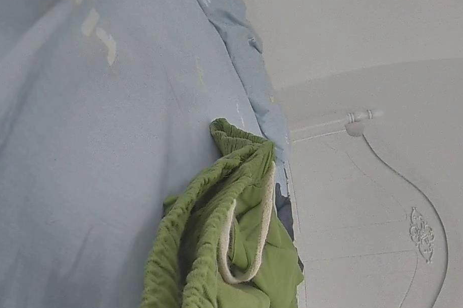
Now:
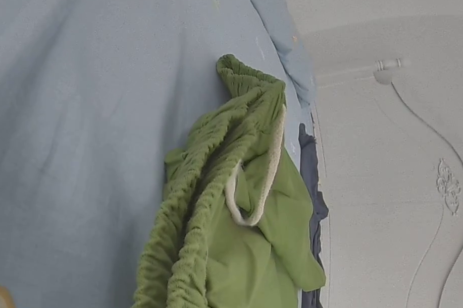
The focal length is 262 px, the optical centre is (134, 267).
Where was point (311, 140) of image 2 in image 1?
[286, 201]
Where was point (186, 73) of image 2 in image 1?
[166, 175]
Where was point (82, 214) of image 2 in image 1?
out of view
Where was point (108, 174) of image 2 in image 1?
out of view
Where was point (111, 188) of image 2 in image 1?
out of view
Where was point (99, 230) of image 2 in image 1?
out of view
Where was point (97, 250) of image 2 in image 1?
out of view
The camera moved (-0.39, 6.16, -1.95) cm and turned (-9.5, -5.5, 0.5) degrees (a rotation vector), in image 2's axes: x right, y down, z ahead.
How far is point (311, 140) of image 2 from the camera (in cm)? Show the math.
Match in image 1: (286, 201)
Lens distortion: too large to triangulate
Depth ~ 61.1 cm
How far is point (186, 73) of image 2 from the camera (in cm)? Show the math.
Match in image 1: (166, 175)
Lens distortion: too large to triangulate
Depth ~ 17.2 cm
